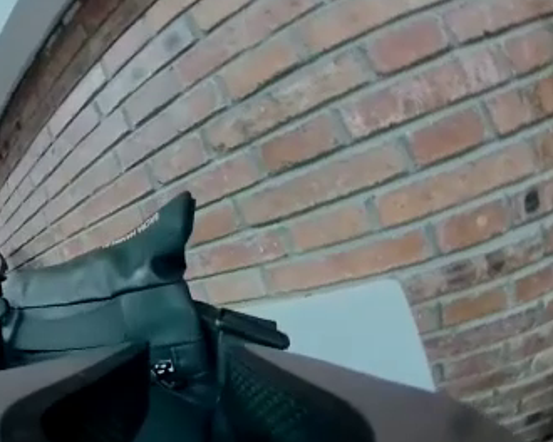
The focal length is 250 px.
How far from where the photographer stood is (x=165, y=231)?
163mm

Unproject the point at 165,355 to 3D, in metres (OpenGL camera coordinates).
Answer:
(-0.060, -0.080, -0.126)

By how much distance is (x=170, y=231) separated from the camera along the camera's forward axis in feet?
0.529

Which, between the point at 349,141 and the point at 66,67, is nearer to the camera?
the point at 349,141

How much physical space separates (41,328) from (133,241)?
15.6 centimetres

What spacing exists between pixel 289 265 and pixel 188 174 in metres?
0.212

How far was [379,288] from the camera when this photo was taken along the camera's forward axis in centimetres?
36.1

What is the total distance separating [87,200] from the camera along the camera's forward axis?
0.446 m

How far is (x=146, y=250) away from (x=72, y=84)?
0.499 m

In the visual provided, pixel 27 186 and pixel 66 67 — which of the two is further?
pixel 27 186

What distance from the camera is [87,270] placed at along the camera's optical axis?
0.585ft

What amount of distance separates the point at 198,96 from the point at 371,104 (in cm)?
23.8

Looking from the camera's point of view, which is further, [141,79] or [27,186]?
[27,186]

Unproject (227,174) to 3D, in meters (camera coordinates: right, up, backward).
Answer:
(-0.072, 0.070, -0.372)

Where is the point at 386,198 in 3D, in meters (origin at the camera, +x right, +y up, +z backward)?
(0.143, 0.029, -0.339)

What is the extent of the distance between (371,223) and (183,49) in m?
0.371

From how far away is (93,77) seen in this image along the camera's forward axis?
0.364 meters

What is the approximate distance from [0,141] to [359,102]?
975 millimetres

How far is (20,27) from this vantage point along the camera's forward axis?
248mm

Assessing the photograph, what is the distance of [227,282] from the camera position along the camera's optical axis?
0.423m

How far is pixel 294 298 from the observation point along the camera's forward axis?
405 mm
